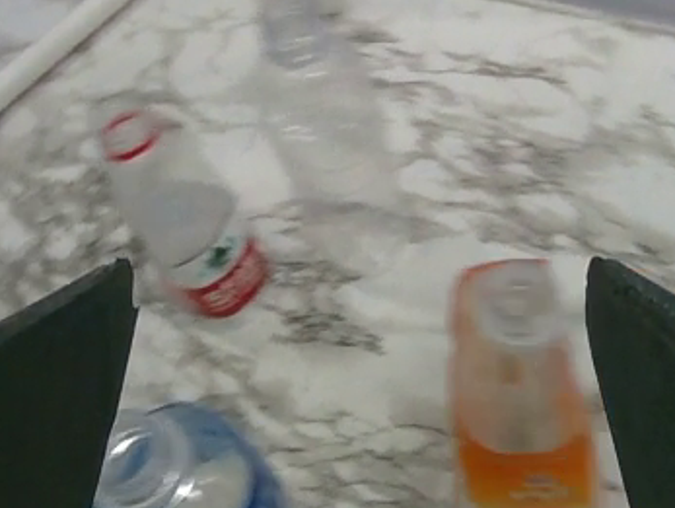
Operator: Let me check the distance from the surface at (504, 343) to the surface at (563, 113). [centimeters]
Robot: 33 centimetres
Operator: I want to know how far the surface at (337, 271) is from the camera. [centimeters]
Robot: 51 centimetres
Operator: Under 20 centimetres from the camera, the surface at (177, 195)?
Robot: No
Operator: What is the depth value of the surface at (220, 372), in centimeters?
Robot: 49 centimetres
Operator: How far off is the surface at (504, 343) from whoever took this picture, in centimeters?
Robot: 27 centimetres
